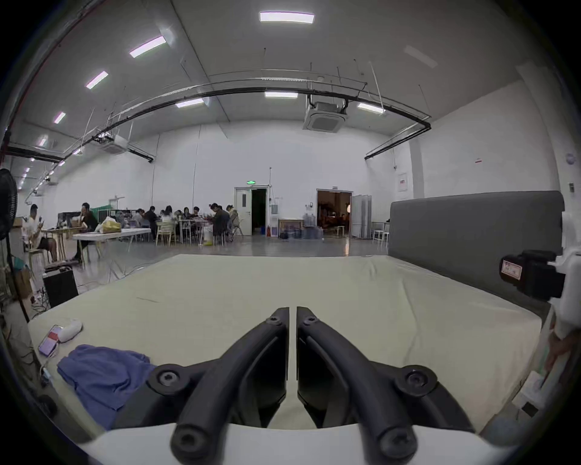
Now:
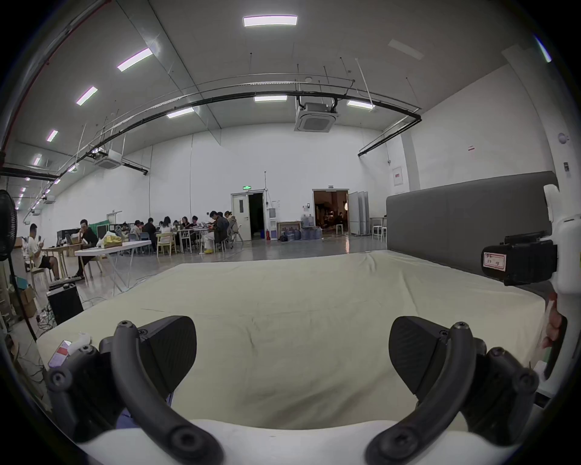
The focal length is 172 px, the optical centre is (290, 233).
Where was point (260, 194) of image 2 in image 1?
[263, 190]
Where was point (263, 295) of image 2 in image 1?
[260, 293]
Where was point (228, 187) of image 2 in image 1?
[231, 180]
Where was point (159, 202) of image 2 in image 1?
[162, 190]
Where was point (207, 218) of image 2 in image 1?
[208, 210]
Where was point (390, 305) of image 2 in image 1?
[388, 313]
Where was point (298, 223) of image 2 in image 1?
[300, 221]
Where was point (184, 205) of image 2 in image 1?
[186, 195]
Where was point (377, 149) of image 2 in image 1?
[384, 154]
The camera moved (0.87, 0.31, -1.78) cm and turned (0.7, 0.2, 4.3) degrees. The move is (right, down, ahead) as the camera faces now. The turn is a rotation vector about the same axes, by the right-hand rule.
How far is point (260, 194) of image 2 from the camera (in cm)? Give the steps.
In image 1: (263, 190)
Lens distortion: small
With the camera's turn undone = (263, 190) rotated by (-0.7, -0.2, -4.3) degrees = (259, 194)
Shift in x = 259 − 260 = -1 px, too small to triangulate
Depth by eye ≈ 728.9 cm
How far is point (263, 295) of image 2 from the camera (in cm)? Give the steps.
In image 1: (260, 293)
Lens distortion: small
With the camera's turn undone = (260, 293) rotated by (-0.7, -0.2, -4.3) degrees = (264, 298)
Shift in y = 298 − 295 = 3 px, too small to triangulate
Depth by eye ≈ 74.1 cm
